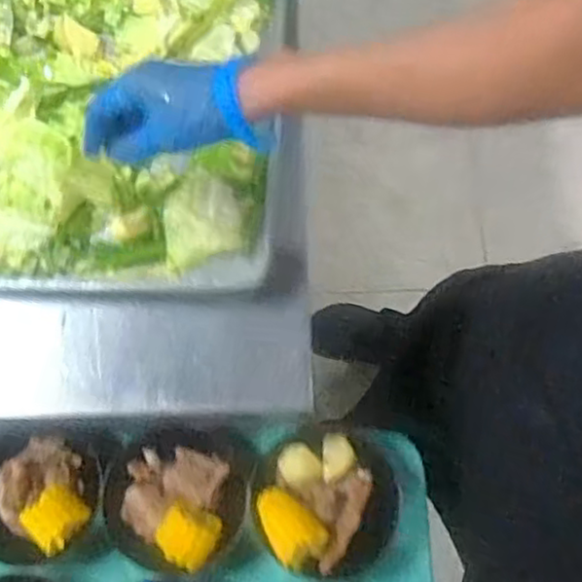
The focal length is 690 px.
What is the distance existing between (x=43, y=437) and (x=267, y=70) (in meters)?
0.441

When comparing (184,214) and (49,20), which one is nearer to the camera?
(184,214)

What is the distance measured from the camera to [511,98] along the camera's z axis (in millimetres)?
451

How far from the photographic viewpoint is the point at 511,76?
1.458ft

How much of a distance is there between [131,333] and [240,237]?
0.138 m

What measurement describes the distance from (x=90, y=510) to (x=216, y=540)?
12.7 cm

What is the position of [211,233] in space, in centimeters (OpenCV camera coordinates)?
(-7.5, -5.3, 63.5)

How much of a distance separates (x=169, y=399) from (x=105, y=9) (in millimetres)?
417

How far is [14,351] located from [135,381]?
122 mm

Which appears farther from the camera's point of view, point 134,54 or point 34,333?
point 134,54

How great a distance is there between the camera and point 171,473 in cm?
67.7

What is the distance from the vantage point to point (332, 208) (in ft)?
5.109

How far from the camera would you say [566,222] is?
1527 mm

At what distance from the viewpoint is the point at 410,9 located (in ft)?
5.993

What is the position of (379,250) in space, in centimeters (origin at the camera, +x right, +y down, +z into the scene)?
(19.3, -9.0, 158.4)

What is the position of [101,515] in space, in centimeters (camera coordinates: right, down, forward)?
(-19.0, 22.4, 67.7)

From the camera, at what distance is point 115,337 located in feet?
2.129

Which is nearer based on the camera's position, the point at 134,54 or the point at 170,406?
the point at 170,406

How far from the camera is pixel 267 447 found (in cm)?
69.9

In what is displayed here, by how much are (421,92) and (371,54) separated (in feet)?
0.143

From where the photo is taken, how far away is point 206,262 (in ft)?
2.074
